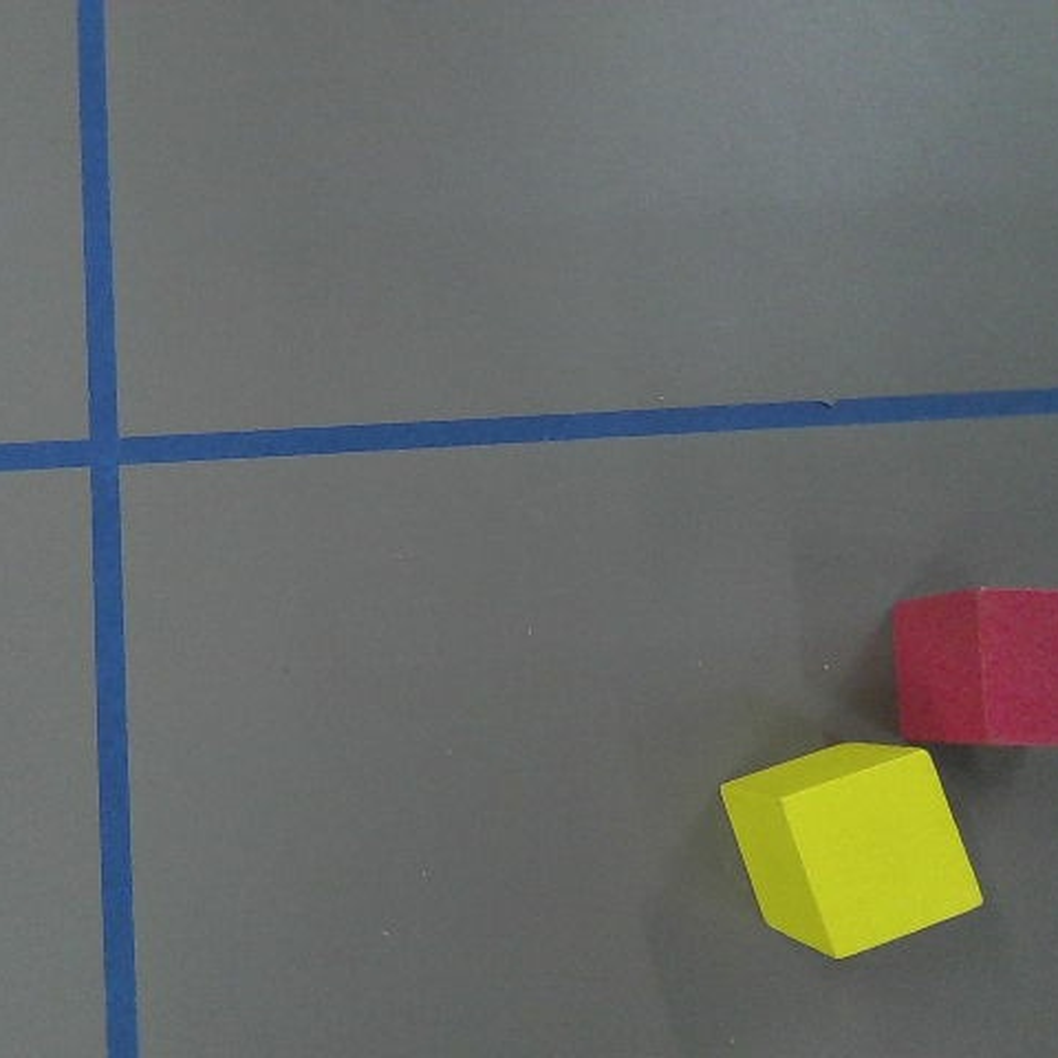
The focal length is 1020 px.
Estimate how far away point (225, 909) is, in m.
0.346
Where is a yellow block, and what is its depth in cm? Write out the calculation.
Position in the image: (845, 827)
Edges: (753, 881), (948, 812)
Span in pixels = sqrt((948 - 753)**2 + (881 - 812)**2) = 207 px
Physical span ~ 6.6 cm
Distance from the camera = focal length * physical span / span in pixels = 1020 * 6.6 / 207 = 32.5 cm
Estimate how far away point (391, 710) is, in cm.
35.8
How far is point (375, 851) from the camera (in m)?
0.351
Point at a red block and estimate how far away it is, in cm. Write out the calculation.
Position in the image: (990, 660)
Edges: (989, 589), (989, 743)
Span in pixels = 743 - 589 = 154 px
Physical span ~ 4.9 cm
Distance from the camera = focal length * physical span / span in pixels = 1020 * 4.9 / 154 = 32.5 cm
